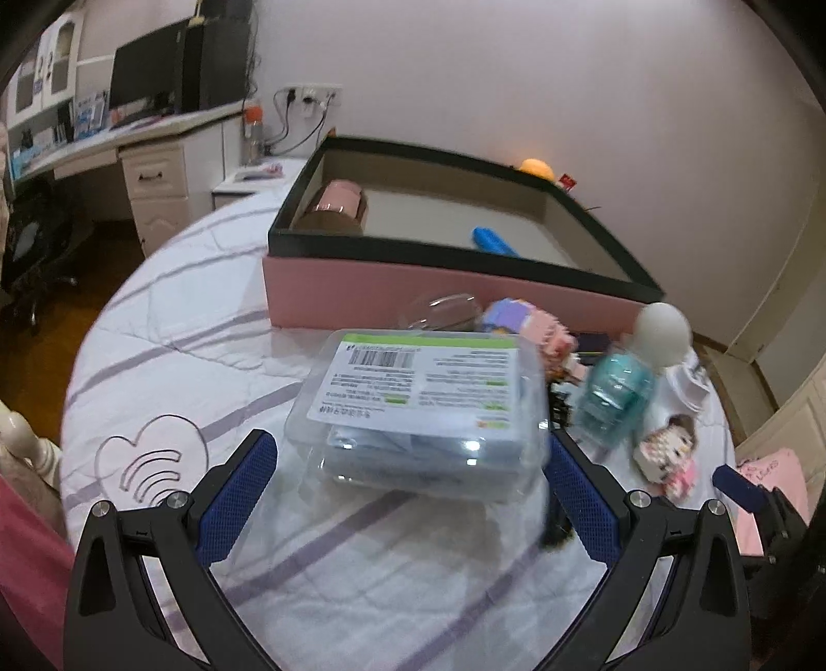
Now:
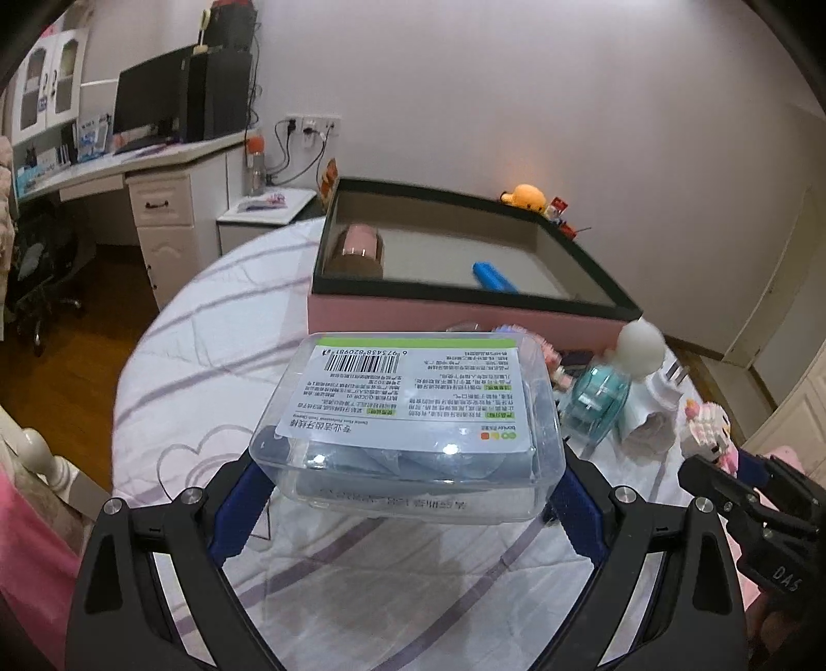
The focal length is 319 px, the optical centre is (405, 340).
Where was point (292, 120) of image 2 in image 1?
[292, 90]
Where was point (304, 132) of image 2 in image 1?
[304, 101]
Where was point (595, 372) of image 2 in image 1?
[613, 361]
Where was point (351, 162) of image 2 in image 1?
[349, 129]
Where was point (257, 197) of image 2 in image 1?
[254, 167]
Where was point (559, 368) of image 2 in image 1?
[572, 355]
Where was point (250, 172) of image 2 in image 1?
[248, 142]
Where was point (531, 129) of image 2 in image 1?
[540, 103]
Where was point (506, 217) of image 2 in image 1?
[512, 183]
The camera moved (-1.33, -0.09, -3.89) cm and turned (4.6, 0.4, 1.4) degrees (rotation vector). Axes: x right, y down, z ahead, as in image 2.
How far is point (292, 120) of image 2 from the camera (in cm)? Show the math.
Same point in image 1: (292, 90)
Lens distortion: too large to triangulate
Estimated depth ~ 105.0 cm
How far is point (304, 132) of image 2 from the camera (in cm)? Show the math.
Same point in image 1: (304, 101)
Lens distortion: too large to triangulate
Estimated depth ~ 108.8 cm
